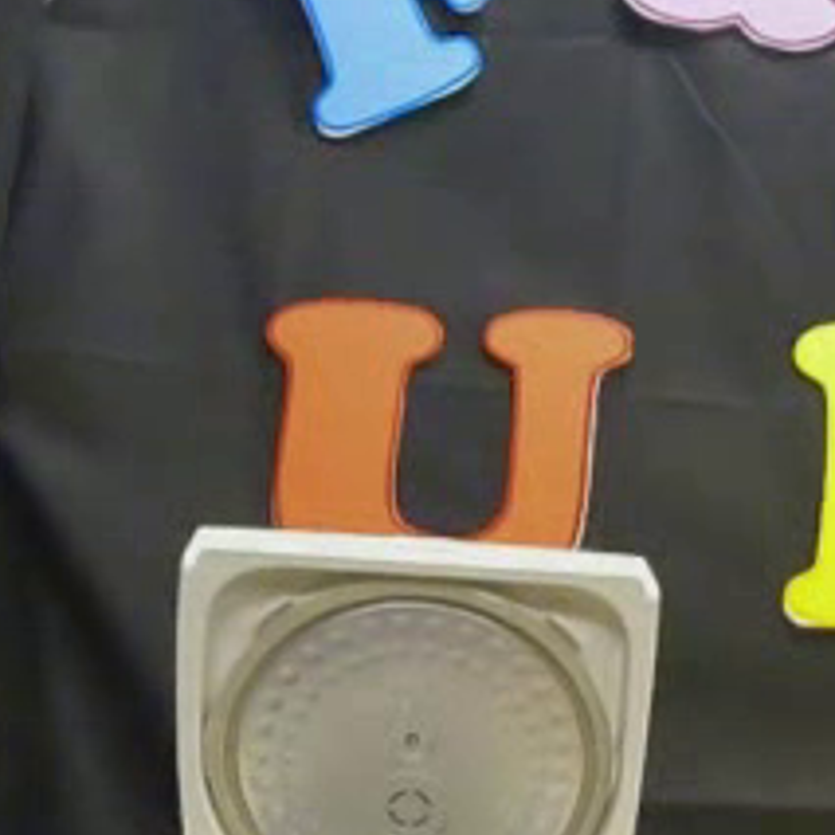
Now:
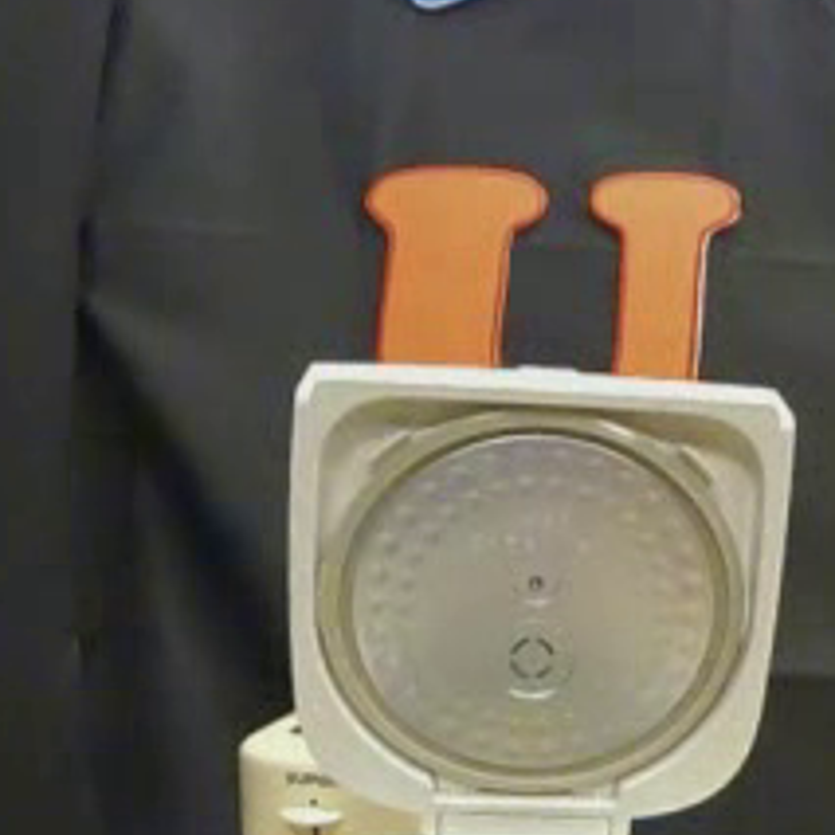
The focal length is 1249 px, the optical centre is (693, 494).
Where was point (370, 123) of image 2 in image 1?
[273, 254]
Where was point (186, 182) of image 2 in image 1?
[93, 302]
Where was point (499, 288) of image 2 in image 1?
[395, 424]
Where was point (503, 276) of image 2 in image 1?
[399, 412]
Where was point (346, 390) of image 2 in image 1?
[230, 557]
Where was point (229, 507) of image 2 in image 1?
[127, 628]
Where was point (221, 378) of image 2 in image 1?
[122, 501]
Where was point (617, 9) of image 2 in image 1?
[518, 143]
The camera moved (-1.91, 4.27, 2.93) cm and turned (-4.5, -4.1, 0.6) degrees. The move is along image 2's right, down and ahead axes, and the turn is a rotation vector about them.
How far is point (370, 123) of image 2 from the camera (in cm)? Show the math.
Same point in image 1: (273, 254)
Lens distortion: too large to triangulate
Estimated depth ~ 104.9 cm
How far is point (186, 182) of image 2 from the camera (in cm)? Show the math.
Same point in image 1: (93, 302)
Lens distortion: too large to triangulate
Estimated depth ~ 102.6 cm
